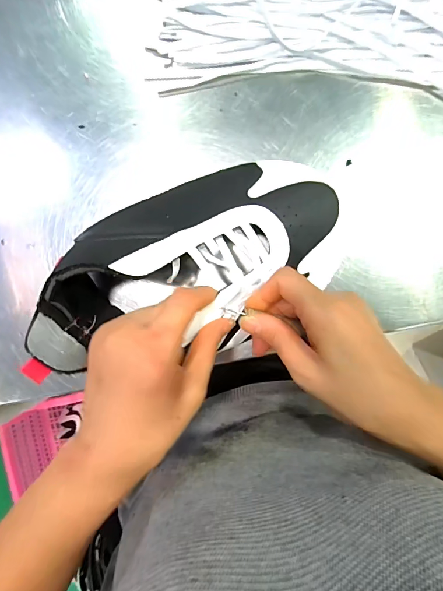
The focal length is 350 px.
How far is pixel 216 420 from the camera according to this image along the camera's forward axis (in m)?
0.358

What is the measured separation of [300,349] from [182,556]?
0.410 feet

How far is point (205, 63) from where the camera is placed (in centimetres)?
29.8

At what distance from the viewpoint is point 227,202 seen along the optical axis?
27.5 cm

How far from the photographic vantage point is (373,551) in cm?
15.3

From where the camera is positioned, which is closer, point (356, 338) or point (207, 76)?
point (356, 338)

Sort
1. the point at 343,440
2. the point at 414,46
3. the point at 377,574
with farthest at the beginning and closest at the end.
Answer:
the point at 414,46 > the point at 343,440 > the point at 377,574

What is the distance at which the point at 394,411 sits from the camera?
197mm

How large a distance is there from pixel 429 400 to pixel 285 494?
0.328 ft

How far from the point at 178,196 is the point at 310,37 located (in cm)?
16.8

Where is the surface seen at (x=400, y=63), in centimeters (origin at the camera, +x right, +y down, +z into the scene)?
(14.9, -19.3, 29.0)

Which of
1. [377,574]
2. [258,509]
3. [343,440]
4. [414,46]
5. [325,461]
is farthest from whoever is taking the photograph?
[414,46]

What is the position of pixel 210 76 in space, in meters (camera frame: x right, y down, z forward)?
(-0.010, -0.189, 0.301)

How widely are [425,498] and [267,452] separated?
0.353ft

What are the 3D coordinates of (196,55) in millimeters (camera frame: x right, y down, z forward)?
(-21, -204, 296)

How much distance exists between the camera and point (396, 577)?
0.470 ft

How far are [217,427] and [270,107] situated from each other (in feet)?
0.996

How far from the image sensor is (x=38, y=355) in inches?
8.86

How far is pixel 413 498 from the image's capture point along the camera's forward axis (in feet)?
0.550

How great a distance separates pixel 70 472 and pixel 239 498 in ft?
0.327

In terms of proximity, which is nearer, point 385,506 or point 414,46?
point 385,506

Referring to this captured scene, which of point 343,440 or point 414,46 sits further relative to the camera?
point 414,46

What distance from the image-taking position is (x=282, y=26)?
11.03 inches
